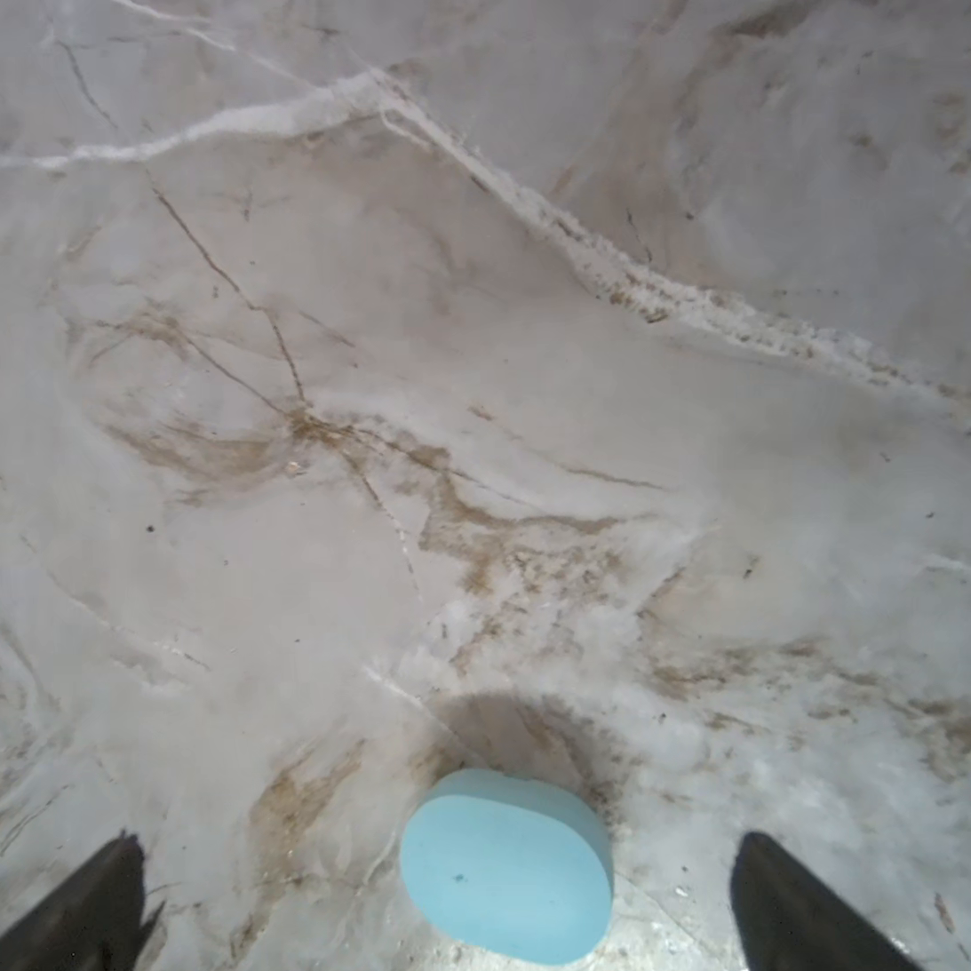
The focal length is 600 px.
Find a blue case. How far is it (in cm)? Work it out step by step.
Location: (508, 869)
Opposite edges: (402, 839), (613, 891)
Apparent size = √((613 - 402)² + (891 - 839)²) = 217 px
Actual size ≈ 5.9 cm
Depth = focal length × actual size / apparent size = 600 × 5.9 / 217 = 16.3 cm
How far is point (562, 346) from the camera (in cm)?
17.4
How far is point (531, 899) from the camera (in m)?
0.162
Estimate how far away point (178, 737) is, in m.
0.226
